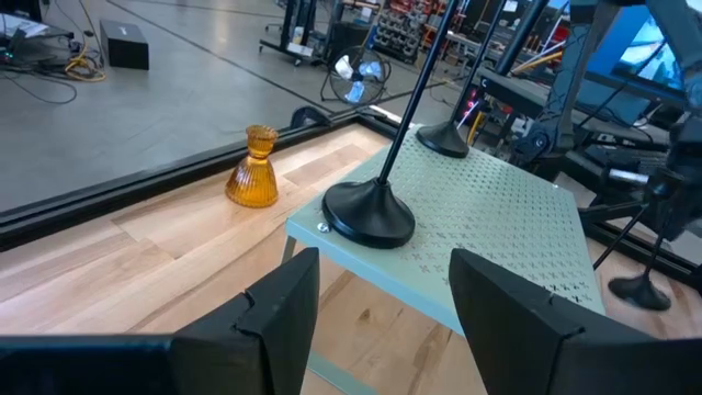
1. What's the spacing between the jaw tips and the black holder at pixel <369, 215>, in mm?
144
